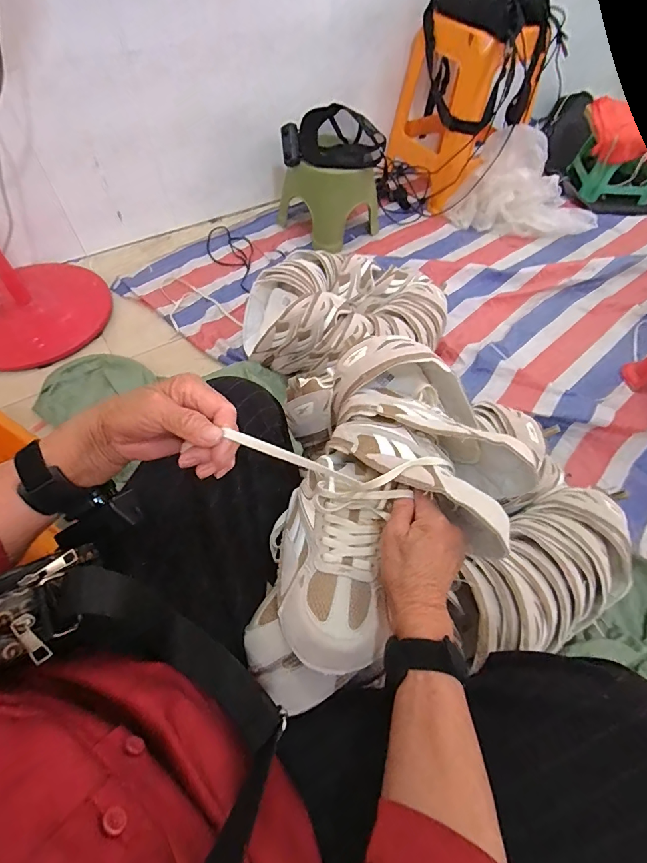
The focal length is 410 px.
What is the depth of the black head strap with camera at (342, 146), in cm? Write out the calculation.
Edges: (280, 136), (385, 136)
True size ≈ 31.2 cm
Size in pixels = 385 - 280 = 105 px
Distance = focal length · true size / size in pixels = 410 · 31.2 / 105 = 121.8 cm
